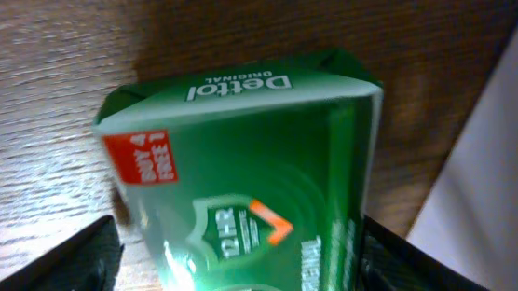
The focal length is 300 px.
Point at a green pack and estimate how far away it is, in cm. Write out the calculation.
Location: (238, 143)
Opposite edges: (115, 170), (368, 170)
Size in the image = 368 − 115 = 253 px
Real size ≈ 5.1 cm
Depth = focal length × real size ÷ size in the image = 300 × 5.1 ÷ 253 = 6.0 cm
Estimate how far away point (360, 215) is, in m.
0.068
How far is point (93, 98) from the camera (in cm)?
7.9
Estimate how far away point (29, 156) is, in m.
0.086
